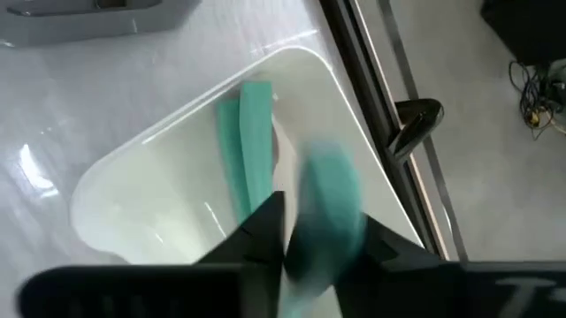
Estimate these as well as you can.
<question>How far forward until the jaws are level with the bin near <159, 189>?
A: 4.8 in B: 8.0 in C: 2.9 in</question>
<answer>C</answer>
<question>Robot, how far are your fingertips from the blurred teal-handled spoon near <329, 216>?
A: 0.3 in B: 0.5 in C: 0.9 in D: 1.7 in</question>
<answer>D</answer>
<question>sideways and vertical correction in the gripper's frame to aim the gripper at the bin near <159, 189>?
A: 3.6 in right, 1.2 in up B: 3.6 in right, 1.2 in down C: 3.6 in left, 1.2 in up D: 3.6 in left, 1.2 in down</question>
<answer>D</answer>
